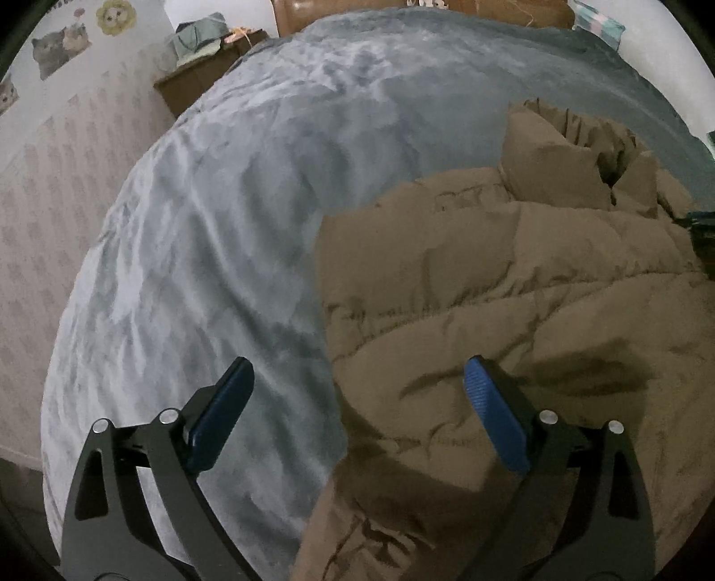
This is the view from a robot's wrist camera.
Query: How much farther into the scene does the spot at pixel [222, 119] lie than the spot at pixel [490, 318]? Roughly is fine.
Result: about 11 inches
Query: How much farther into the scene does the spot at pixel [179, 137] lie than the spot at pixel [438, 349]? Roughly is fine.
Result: about 11 inches
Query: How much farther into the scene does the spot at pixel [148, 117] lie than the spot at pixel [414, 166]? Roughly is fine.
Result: about 29 inches
